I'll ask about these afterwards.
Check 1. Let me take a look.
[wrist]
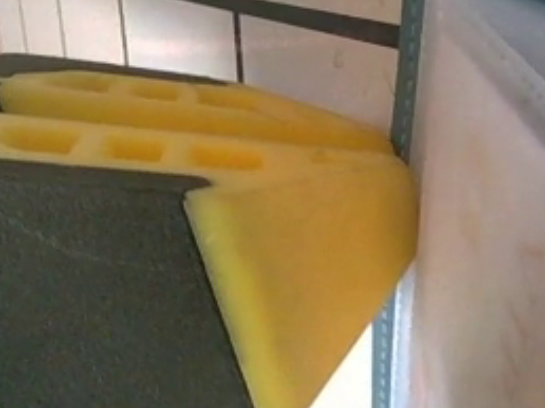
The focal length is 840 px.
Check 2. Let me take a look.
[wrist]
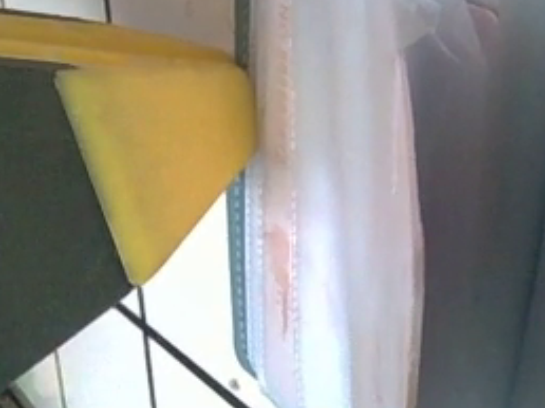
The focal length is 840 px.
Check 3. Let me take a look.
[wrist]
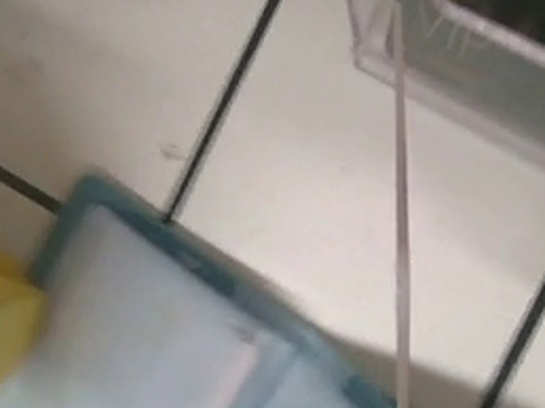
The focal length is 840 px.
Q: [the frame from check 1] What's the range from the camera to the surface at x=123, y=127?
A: 11.7 cm
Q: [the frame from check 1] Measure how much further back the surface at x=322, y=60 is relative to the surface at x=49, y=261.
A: 6.3 cm
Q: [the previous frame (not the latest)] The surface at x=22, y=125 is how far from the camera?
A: 12.4 cm
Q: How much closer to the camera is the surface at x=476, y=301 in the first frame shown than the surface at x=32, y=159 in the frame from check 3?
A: 16.7 cm
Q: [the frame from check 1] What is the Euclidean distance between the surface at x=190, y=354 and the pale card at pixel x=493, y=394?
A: 3.7 cm
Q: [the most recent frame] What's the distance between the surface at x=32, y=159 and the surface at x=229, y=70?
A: 6.7 cm
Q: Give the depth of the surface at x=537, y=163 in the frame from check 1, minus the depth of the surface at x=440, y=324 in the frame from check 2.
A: -4.7 cm
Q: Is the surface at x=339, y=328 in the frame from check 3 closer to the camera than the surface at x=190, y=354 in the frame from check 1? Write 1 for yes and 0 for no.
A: 0
